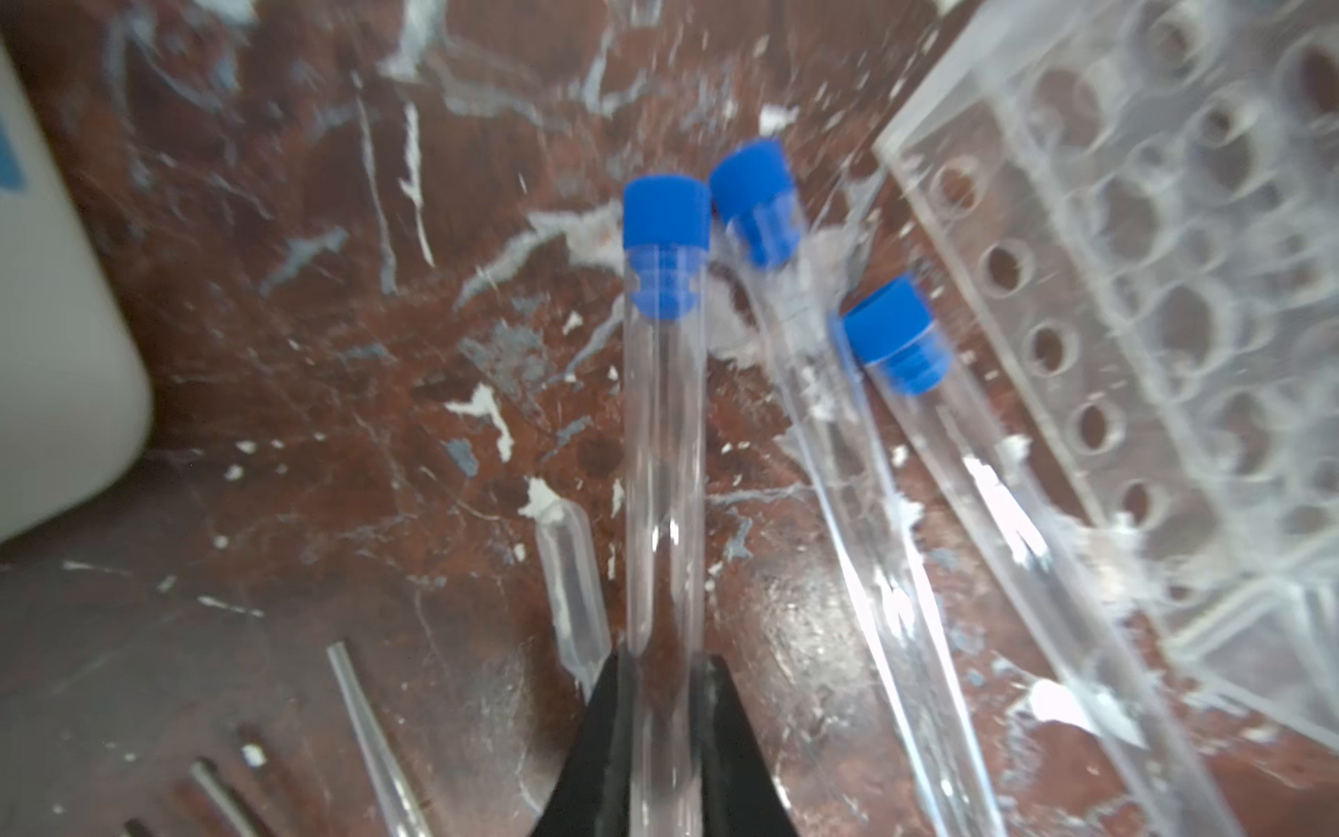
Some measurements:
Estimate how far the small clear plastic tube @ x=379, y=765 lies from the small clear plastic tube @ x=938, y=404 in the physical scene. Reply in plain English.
Straight-line distance, the small clear plastic tube @ x=938, y=404 to the small clear plastic tube @ x=379, y=765: 5.8 inches.
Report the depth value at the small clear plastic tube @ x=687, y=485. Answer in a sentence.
The distance from the camera to the small clear plastic tube @ x=687, y=485 is 4.1 inches.
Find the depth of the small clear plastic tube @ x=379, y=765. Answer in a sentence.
Measured from the camera, the small clear plastic tube @ x=379, y=765 is 4.1 inches away.
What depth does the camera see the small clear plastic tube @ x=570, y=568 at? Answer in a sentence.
From the viewpoint of this photo, the small clear plastic tube @ x=570, y=568 is 4.1 inches away.
